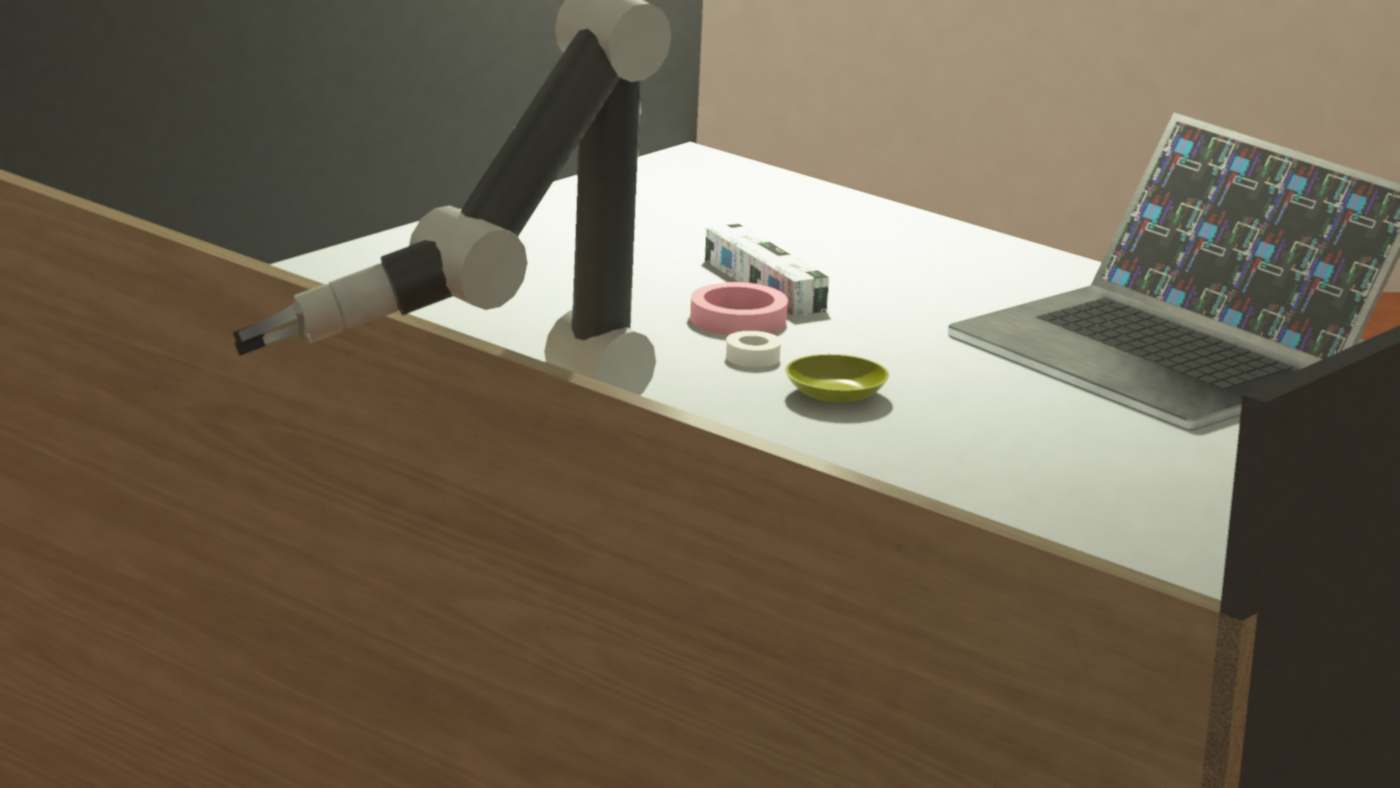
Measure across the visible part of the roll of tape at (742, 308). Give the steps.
Real span: about 10.1 cm
Endpoints: (690, 308), (786, 308)
Apparent span = 786 - 690 = 96 px
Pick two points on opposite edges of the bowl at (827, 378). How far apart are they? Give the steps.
Real span: about 9.9 cm
Endpoints: (789, 378), (887, 378)
Apparent span = 887 - 789 = 98 px
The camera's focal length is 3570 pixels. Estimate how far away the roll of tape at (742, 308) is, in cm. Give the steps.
Depth = focal length * real span / apparent span = 3570 * 10.1 / 96 = 375.6 cm
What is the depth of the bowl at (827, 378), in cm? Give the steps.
Depth = focal length * real span / apparent span = 3570 * 9.9 / 98 = 360.6 cm
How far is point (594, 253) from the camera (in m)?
3.26
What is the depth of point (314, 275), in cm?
387.7
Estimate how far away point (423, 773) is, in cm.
326.5
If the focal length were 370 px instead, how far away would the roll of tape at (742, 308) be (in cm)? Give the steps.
Depth = focal length * real span / apparent span = 370 * 10.1 / 96 = 38.9 cm
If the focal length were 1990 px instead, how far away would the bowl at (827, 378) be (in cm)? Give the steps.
Depth = focal length * real span / apparent span = 1990 * 9.9 / 98 = 201.0 cm
